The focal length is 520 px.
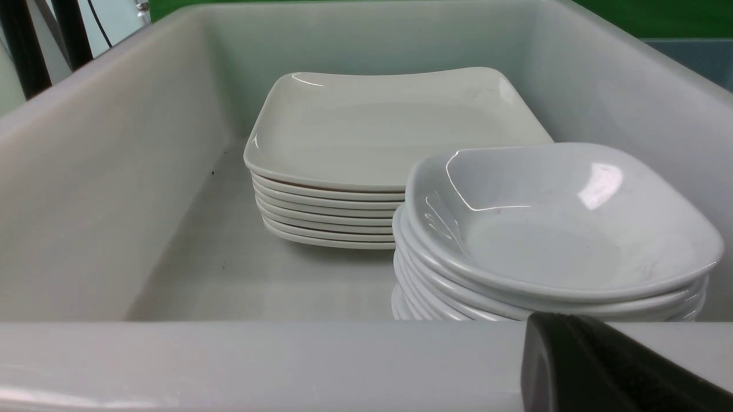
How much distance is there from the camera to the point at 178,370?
5.14 inches

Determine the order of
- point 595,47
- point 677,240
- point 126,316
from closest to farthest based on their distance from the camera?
point 677,240
point 126,316
point 595,47

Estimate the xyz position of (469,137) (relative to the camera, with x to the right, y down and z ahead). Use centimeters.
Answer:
(8.8, -5.9, 45.1)

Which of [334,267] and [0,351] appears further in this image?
[334,267]

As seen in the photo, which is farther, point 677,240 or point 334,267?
point 334,267

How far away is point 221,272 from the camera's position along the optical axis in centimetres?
39.2

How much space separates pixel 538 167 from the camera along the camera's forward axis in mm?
280

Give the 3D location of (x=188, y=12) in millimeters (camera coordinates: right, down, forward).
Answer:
(-173, -189, 517)

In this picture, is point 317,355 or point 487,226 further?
point 487,226

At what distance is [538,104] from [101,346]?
48.9 cm

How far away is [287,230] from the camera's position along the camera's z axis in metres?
0.379

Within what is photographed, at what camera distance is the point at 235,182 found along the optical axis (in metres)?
0.516

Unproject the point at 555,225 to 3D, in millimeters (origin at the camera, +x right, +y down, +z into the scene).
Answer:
(95, 10, 264)

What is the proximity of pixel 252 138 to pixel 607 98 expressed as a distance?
0.276 m

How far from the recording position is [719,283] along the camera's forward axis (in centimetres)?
26.7

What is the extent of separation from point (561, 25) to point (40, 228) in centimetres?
45.5

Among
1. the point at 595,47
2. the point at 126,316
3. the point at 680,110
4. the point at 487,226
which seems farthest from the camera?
the point at 595,47

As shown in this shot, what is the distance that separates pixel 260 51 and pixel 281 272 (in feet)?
0.915

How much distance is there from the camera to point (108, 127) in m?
0.354

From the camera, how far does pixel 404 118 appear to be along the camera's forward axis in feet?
1.607

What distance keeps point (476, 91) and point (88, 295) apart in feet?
1.246

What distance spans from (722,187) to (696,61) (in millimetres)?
427

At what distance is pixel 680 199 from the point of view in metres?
0.237
